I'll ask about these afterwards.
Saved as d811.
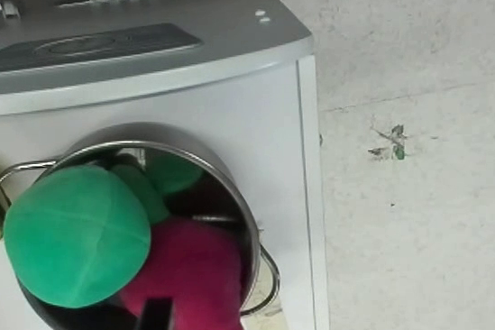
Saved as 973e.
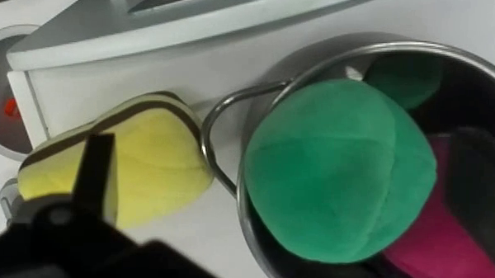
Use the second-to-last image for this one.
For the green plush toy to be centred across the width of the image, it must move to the right.
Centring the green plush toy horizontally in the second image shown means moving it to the left.
